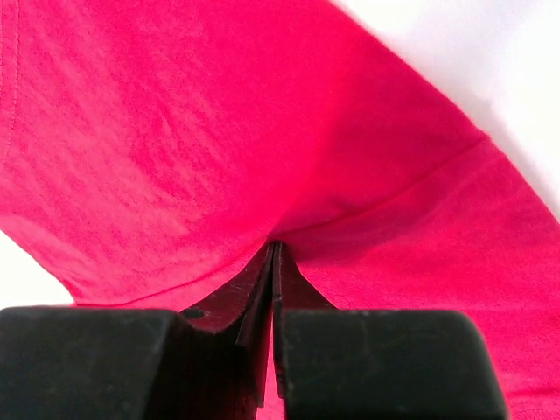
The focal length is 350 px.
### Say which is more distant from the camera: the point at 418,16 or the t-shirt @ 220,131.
The t-shirt @ 220,131

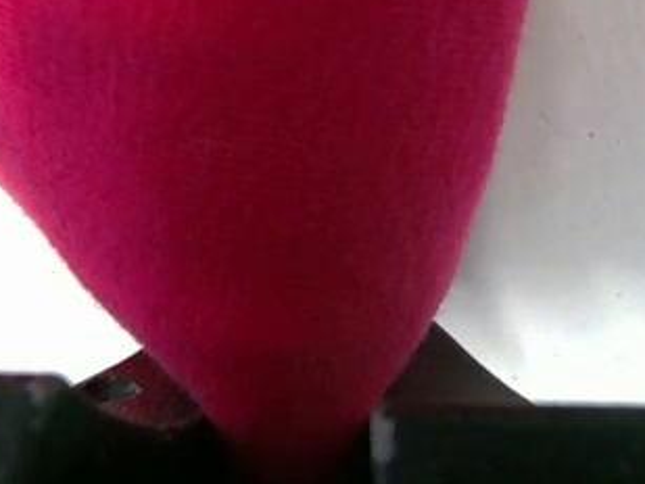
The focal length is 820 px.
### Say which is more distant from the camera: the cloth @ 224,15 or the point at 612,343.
The point at 612,343

